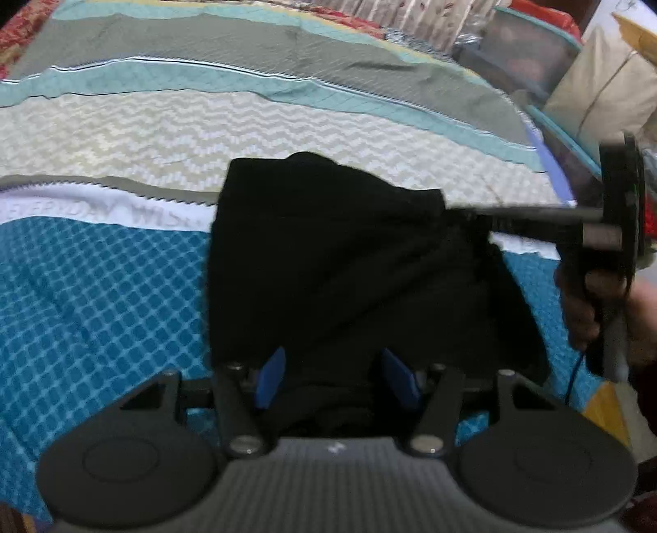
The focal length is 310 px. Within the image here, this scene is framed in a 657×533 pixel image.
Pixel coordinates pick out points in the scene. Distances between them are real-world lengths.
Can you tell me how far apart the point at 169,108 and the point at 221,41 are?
25.9 centimetres

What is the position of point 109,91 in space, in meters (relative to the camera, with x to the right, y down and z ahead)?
(-0.387, -0.325, 0.333)

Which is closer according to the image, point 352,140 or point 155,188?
point 155,188

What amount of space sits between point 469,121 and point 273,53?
0.490m

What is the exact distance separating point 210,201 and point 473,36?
1.575 metres

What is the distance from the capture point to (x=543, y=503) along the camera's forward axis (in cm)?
3.5

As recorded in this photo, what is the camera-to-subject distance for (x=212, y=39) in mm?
431

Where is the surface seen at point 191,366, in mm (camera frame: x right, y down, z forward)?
(-89, 51, 168)

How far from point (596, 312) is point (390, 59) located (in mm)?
716

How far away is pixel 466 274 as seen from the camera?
0.199 m

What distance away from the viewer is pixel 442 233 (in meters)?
0.216

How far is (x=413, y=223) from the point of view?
21.0cm

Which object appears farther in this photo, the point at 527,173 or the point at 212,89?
the point at 527,173

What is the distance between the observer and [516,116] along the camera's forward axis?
0.716 metres

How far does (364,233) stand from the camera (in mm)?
193

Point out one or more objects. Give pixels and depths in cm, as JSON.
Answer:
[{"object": "bed", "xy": [102, 295], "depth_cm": 16.8}, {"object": "black pants", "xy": [340, 262], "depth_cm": 18.2}]

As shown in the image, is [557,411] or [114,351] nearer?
[557,411]

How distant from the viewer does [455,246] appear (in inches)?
8.36
